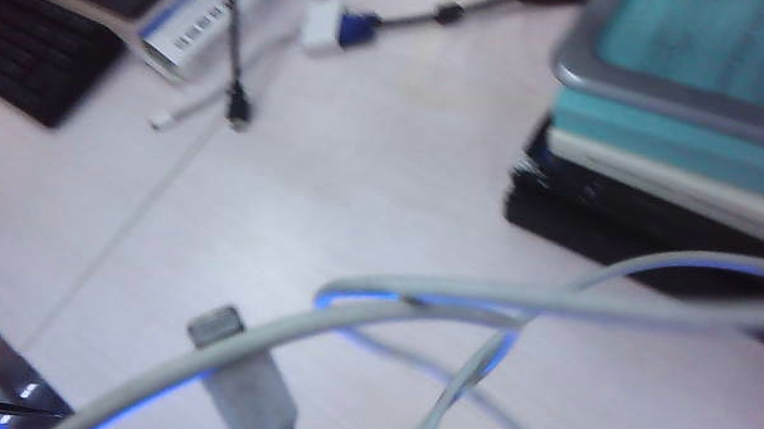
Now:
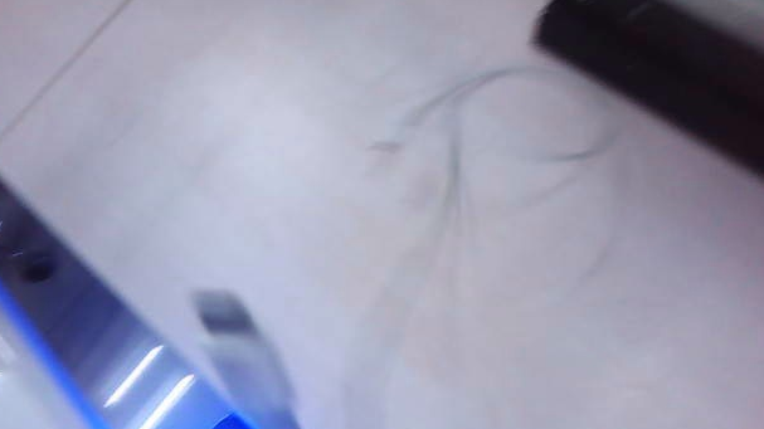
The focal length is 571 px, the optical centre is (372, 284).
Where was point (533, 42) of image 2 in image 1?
[505, 218]
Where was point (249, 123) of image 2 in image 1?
[258, 308]
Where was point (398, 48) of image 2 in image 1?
[388, 231]
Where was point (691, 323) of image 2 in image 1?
out of view
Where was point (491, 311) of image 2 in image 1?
out of view
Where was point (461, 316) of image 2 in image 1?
out of view
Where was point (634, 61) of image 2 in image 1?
[601, 233]
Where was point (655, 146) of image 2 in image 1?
[634, 308]
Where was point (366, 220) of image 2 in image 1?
[368, 395]
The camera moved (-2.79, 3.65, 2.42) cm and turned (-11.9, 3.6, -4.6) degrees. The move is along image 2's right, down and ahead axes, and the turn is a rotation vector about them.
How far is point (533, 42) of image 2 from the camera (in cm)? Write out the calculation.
In image 1: (505, 218)
Lens distortion: small
Without the rotation = (505, 218) rotated by (11.9, -3.6, 4.6) degrees = (483, 105)
Disparity in y = 105 - 42 = 63 px
Pixels from centre = 105 - 284 = -179 px
Depth = (focal length * move down - pixels from centre * move ahead) / disparity = (571 * 3.65 - (-179) * 2.42) / 63 = (2084.15 - (-433.18)) / 63 = 2517.33 / 63 = 40.0 cm
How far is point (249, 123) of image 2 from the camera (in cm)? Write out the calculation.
In image 1: (258, 308)
Lens distortion: small
Without the rotation = (258, 308) rotated by (11.9, -3.6, 4.6) degrees = (221, 177)
Disparity in y = 177 - 123 = 54 px
Pixels from centre = 177 - 284 = -107 px
Depth = (focal length * move down - pixels from centre * move ahead) / disparity = (571 * 3.65 - (-107) * 2.42) / 54 = (2084.15 - (-258.94)) / 54 = 2343.09 / 54 = 43.4 cm
